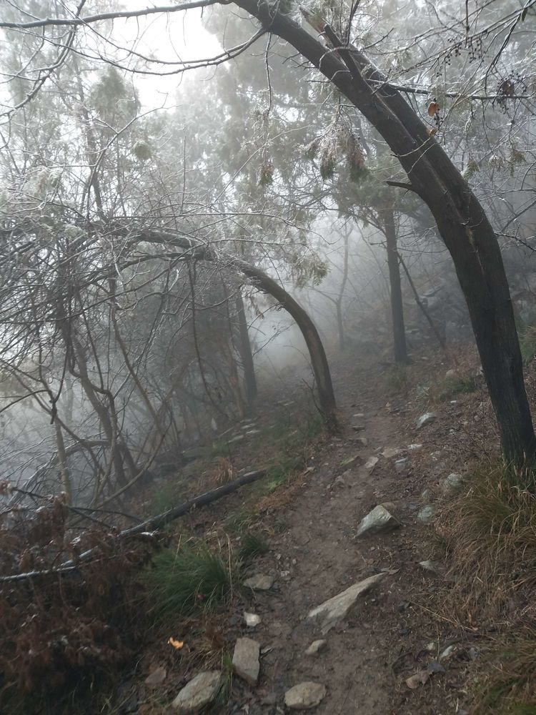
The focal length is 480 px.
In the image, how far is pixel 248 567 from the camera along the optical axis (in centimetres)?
427

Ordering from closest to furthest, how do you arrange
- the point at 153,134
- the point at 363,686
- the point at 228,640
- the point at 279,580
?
1. the point at 363,686
2. the point at 228,640
3. the point at 279,580
4. the point at 153,134

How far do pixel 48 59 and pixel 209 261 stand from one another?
5592 mm

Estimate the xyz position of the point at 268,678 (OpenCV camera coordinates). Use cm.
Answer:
(0, 206, 309)

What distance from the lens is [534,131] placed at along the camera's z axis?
40.5 feet

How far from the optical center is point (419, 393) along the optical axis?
8461mm

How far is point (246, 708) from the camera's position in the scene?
114 inches

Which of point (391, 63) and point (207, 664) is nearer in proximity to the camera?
point (207, 664)

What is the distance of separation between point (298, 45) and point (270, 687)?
507 cm

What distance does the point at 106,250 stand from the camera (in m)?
5.65

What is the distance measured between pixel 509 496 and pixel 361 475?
89.1 inches

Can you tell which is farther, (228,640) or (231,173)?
(231,173)

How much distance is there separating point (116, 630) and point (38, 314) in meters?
3.44

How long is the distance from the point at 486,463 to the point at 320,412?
12.5 feet

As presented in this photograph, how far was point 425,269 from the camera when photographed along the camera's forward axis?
54.6 feet

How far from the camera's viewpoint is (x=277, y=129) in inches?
352

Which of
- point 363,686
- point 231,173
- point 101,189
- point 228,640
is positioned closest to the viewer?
point 363,686

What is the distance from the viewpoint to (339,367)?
15469mm

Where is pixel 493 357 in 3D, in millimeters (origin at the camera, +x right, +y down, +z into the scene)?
(1842, -3, 3934)

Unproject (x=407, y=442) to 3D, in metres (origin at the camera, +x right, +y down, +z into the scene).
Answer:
(1.81, 1.10, 6.26)

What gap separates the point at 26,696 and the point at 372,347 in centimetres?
1406

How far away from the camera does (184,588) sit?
3.88 m
